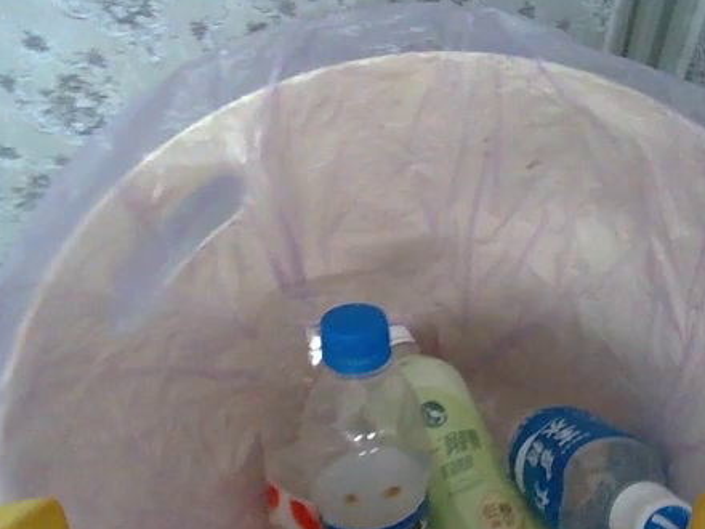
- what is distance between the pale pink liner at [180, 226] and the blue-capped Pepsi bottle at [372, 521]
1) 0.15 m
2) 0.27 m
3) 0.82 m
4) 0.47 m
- 1) 0.15 m
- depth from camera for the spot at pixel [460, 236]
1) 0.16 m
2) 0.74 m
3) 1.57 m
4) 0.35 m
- 4) 0.35 m
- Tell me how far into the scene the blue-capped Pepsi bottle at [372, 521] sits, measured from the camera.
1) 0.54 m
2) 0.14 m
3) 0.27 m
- 3) 0.27 m
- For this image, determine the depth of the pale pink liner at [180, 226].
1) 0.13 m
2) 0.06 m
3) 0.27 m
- 3) 0.27 m
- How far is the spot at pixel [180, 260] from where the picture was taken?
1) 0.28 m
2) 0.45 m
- 1) 0.28 m
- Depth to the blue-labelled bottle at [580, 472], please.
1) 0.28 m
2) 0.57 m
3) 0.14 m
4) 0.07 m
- 1) 0.28 m
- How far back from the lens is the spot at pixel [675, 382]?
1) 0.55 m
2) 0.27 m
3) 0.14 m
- 2) 0.27 m
